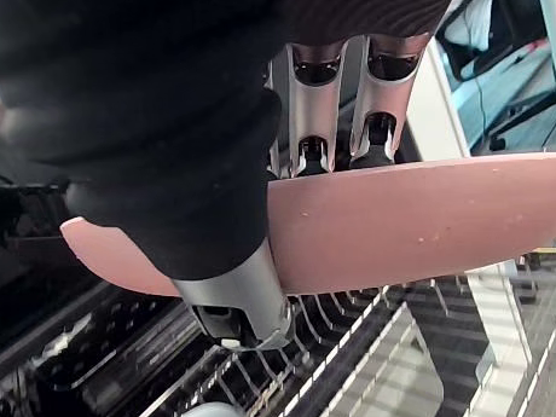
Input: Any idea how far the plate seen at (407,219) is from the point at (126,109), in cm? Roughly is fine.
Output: 8 cm
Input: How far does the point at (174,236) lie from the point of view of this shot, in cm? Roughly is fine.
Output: 7 cm
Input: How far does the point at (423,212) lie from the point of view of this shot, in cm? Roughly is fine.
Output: 10 cm
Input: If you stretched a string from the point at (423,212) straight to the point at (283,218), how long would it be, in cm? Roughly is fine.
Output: 4 cm
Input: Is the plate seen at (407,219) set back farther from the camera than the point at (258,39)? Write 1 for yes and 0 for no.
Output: 1
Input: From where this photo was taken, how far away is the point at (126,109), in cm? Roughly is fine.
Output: 5 cm
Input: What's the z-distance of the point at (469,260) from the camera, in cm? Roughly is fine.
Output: 11 cm
